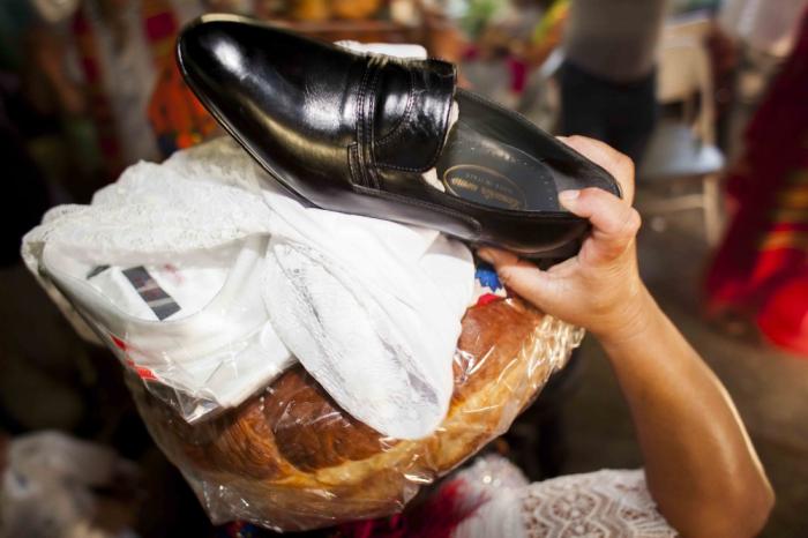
The camera's distance to the black leather shoe comes out to 43 cm.
The distance from the camera to the spot at (x=148, y=226) is 46 cm.
A string stretched from the black leather shoe @ (x=384, y=136) to the folded white shirt @ (x=259, y=291) would measure 13 cm.
The folded white shirt @ (x=259, y=291) appears at a camera distance of 45 cm.
From the viewpoint of this photo, the plastic wrap over bread is 43 cm away.
Looking through the camera, the spot at (x=199, y=269) is about 47 cm away.
